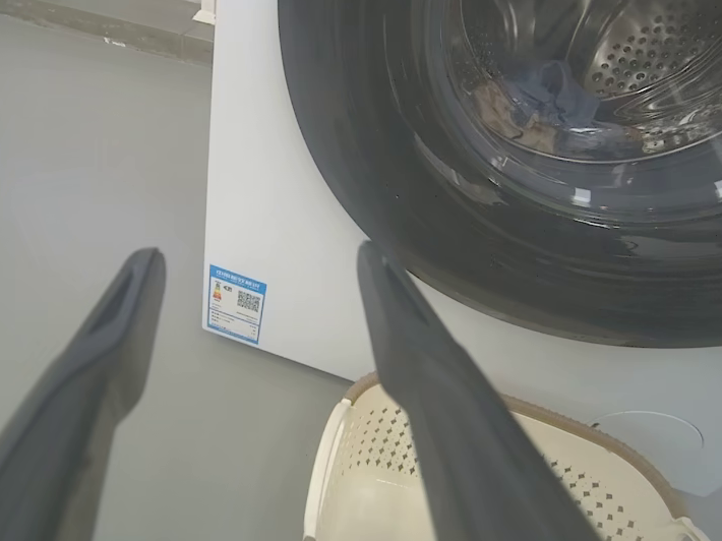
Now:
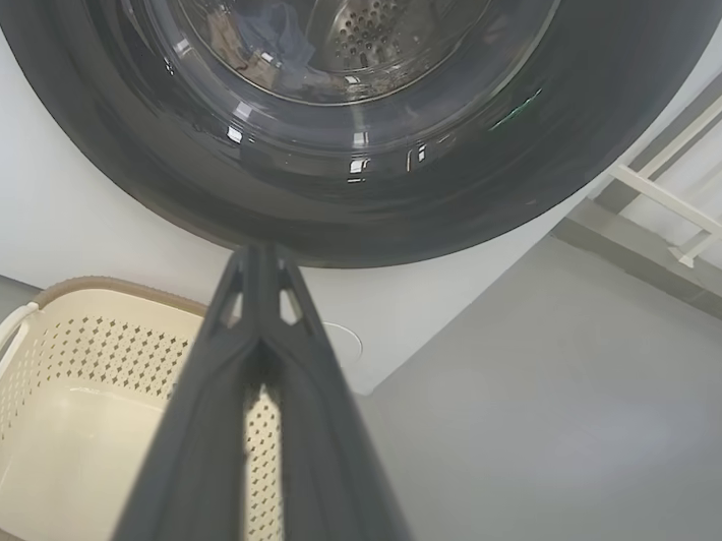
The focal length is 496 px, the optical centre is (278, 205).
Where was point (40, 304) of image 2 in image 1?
[351, 400]
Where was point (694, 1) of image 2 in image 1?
out of view
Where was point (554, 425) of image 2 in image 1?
out of view
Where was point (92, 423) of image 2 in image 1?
[396, 513]
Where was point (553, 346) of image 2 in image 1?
out of view
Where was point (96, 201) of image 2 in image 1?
hidden
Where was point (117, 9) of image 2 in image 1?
[408, 112]
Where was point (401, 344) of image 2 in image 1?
out of view
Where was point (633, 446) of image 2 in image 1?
out of view
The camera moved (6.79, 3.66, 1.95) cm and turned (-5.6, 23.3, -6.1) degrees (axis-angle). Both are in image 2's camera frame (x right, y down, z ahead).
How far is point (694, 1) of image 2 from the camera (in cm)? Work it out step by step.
In image 1: out of view, so can't triangulate
Estimated depth ~ 29.9 cm
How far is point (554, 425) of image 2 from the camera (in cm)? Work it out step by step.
In image 1: out of view, so can't triangulate
Estimated depth ~ 81.8 cm
